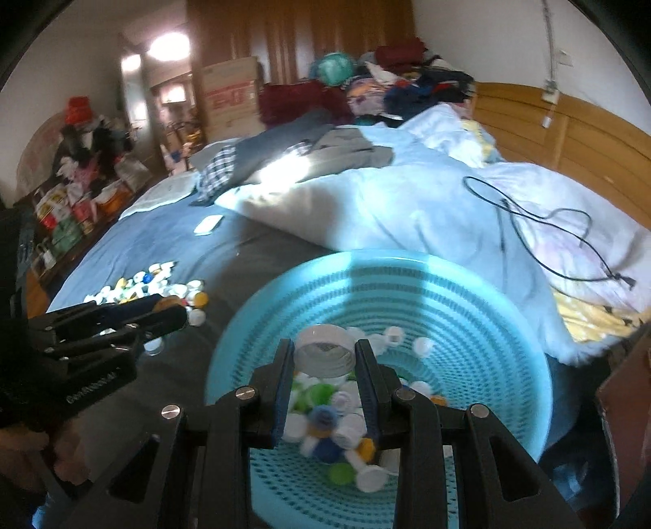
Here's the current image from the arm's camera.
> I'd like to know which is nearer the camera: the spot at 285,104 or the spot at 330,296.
the spot at 330,296
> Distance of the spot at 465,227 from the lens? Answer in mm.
~412 mm
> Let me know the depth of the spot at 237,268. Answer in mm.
~522 mm
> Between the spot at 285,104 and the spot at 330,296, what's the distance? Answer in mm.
~1548 mm
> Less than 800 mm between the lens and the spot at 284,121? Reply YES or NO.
NO
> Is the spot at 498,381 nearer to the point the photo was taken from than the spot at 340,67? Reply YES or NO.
YES
